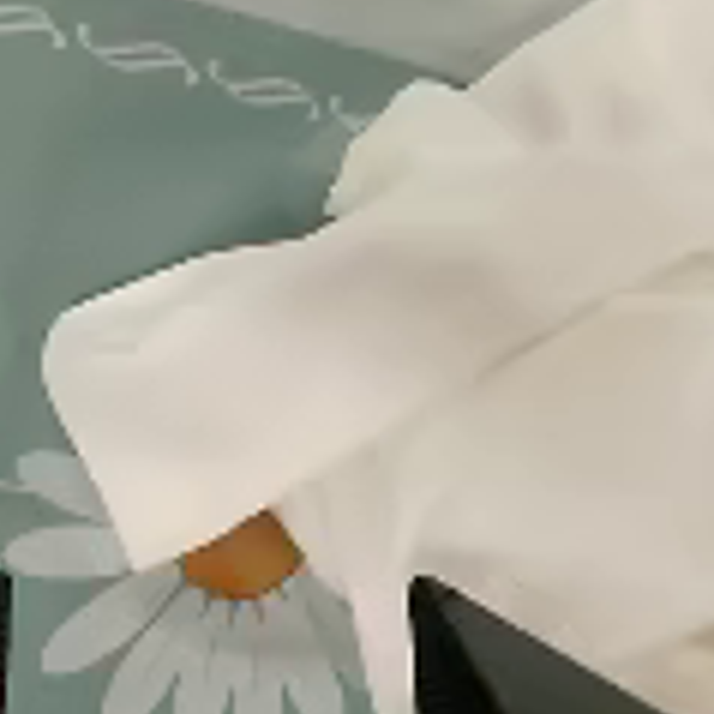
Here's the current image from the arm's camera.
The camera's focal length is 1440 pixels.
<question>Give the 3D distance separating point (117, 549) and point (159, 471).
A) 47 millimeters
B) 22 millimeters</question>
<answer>B)</answer>
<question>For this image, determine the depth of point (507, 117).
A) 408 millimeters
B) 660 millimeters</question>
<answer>A)</answer>
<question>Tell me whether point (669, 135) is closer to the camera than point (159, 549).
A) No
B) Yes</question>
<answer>A)</answer>
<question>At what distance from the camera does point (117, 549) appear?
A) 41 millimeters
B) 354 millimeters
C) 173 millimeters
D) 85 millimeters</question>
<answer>B)</answer>
